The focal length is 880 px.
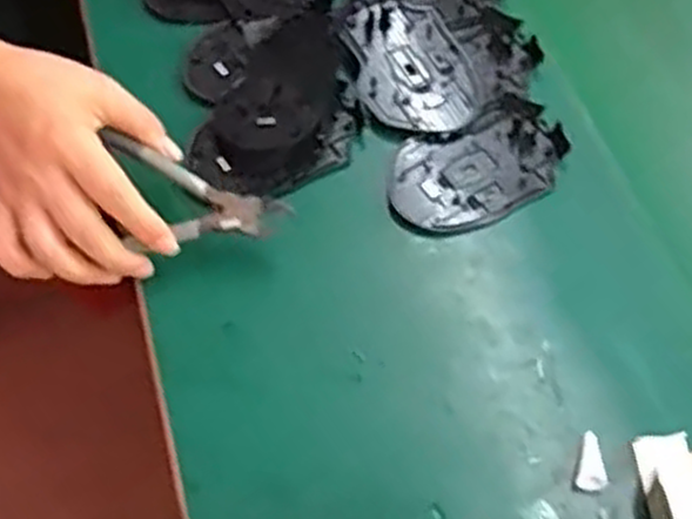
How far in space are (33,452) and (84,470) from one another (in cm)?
7.8

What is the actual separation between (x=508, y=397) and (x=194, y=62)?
0.994 ft

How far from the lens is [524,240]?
51.6cm

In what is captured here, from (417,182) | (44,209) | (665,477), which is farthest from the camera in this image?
(417,182)

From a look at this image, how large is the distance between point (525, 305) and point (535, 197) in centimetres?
7.4

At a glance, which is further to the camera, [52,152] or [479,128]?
[479,128]

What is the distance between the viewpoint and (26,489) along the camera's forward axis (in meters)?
1.330

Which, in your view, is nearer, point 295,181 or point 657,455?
point 657,455

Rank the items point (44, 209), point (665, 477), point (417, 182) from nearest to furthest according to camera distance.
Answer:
point (665, 477), point (44, 209), point (417, 182)

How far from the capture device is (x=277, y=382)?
472 millimetres

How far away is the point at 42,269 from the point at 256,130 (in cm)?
14.7

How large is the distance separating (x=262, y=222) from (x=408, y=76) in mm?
145

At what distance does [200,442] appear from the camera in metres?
0.450

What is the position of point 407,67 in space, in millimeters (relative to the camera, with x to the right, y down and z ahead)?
(40, -125, 573)

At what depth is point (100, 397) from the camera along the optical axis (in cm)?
131.4

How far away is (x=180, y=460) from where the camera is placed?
444 mm

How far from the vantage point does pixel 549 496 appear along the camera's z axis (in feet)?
1.441

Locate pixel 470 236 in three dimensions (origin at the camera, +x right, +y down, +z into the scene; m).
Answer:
(0.073, -0.014, 0.517)

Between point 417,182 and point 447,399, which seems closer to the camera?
point 447,399

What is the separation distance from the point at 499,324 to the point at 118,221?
216 mm

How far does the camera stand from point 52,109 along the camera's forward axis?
45.9 centimetres

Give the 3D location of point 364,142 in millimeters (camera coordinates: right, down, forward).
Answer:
(12, -73, 550)

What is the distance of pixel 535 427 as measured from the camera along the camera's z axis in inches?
17.98
